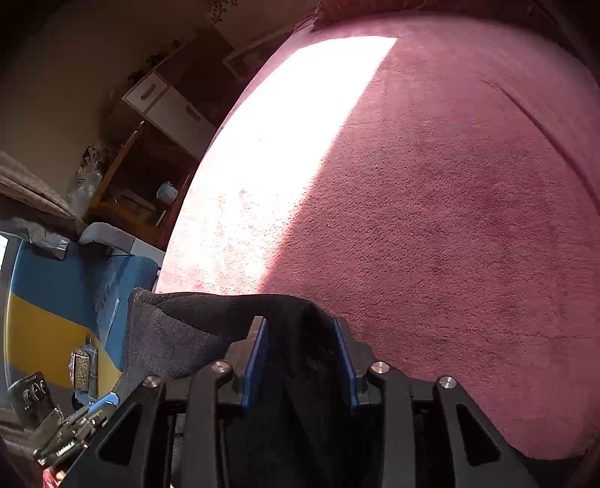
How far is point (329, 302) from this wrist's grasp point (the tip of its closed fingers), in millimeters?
42

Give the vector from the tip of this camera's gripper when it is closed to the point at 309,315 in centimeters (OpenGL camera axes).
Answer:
(0.5, 0.4, -1.8)

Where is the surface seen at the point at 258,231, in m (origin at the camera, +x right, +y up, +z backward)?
(-0.042, 0.033, -0.225)

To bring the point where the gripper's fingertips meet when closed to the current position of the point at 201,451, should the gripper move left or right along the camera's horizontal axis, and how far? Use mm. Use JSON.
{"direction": "left", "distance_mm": 26}

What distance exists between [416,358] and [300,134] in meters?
0.26

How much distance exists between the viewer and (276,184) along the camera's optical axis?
0.772 ft

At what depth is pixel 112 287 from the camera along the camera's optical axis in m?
0.69

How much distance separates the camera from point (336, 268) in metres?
0.17

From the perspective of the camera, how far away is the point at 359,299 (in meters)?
0.15

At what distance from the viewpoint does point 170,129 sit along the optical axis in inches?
38.79

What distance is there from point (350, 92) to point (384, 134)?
108mm

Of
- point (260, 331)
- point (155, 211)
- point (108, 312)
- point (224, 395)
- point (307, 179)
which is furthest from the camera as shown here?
point (155, 211)

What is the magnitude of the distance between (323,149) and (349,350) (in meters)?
0.20

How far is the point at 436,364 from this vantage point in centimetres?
11.5

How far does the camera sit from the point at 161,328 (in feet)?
0.69

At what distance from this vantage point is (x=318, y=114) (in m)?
0.25

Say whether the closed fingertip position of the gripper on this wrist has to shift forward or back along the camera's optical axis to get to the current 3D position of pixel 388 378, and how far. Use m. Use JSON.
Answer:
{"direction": "back", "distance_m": 0.061}

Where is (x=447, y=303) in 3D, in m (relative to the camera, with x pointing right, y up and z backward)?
(0.093, -0.024, -0.124)

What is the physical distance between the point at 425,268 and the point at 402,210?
4.8 centimetres

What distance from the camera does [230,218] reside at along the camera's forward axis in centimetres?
25.5

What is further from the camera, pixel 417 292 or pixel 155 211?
pixel 155 211

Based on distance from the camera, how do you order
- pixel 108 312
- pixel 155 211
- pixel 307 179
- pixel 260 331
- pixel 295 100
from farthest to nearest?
pixel 155 211, pixel 108 312, pixel 295 100, pixel 307 179, pixel 260 331

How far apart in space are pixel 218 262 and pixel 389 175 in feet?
0.62

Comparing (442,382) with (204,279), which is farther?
(204,279)

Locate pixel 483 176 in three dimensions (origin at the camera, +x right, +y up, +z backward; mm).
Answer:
(143, 68, -131)

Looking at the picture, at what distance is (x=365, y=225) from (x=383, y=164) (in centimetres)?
6.1

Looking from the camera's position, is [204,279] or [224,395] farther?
[204,279]
